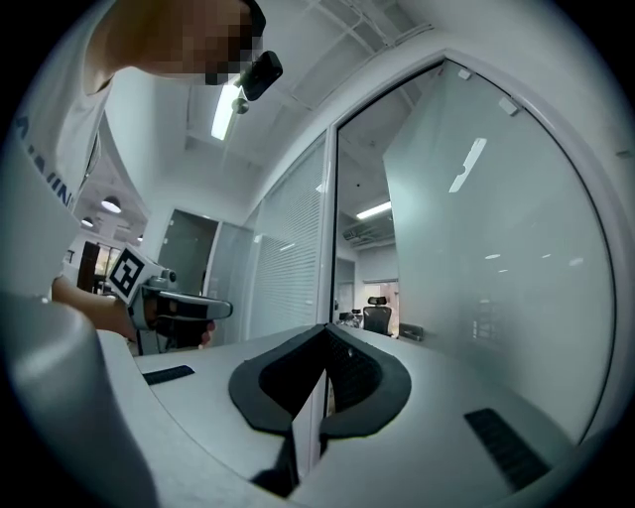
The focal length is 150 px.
1. If I drew a straight line from the surface at (293, 262) to the surface at (250, 150), how long would it be?
A. 272 cm
B. 581 cm
A
2. What's the depth of the surface at (293, 262) in this frame?
A. 179 cm
B. 83 cm
B
3. The surface at (194, 195) and the surface at (267, 291): distance?
A. 247 cm
B. 394 cm
C. 626 cm
A
